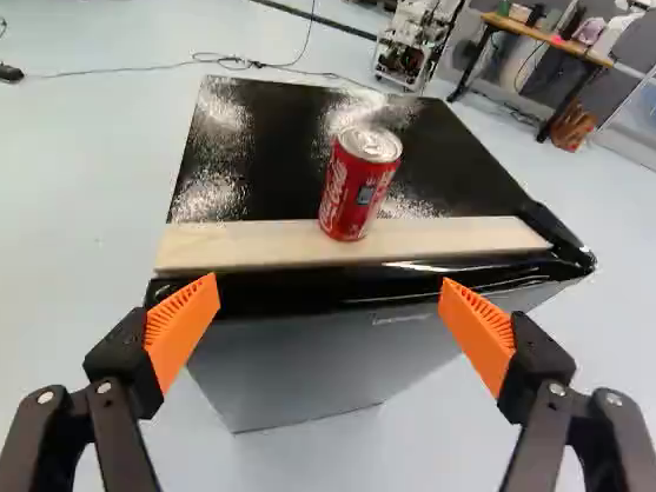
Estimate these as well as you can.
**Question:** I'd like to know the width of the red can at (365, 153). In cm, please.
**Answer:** about 5.5cm

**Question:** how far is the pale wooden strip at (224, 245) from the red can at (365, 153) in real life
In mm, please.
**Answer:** about 158mm

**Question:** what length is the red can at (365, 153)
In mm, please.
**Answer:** about 110mm

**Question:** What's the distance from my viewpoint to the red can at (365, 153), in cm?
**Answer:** about 22.2cm

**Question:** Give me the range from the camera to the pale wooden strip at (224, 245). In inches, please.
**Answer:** about 10.7in

